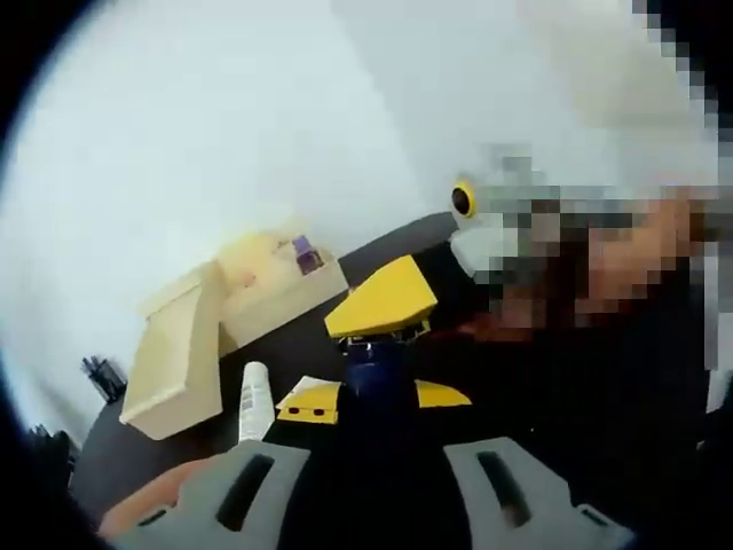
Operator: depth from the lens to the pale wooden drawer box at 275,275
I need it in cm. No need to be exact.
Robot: 43 cm
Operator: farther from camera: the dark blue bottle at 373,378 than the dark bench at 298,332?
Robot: no
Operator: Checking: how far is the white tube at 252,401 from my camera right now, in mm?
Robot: 179 mm
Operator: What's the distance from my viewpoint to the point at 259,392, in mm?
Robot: 190 mm
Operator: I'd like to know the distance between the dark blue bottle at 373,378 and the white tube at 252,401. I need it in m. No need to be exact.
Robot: 0.15 m
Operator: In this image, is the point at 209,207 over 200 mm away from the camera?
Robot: yes
